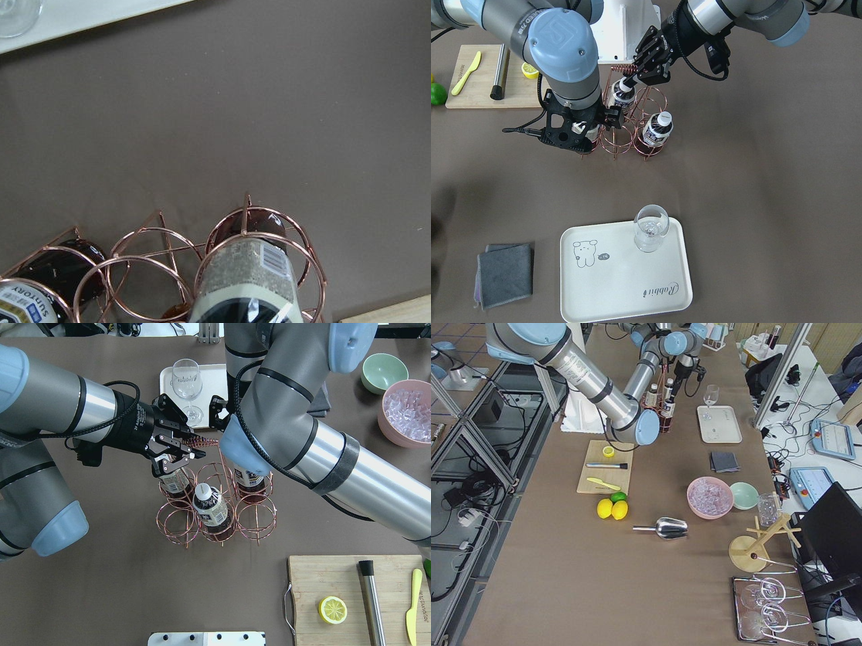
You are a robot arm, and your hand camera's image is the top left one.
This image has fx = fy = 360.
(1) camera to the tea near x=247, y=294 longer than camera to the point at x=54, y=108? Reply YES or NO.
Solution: NO.
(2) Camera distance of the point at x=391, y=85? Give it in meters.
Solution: 0.359 m.
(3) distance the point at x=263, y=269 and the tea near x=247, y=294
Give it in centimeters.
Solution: 2.4 cm.
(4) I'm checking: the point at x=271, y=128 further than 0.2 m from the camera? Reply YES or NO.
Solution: YES.
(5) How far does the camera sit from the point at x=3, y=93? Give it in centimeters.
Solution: 33.0 cm.
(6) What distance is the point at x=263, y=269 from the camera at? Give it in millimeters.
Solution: 191 mm.
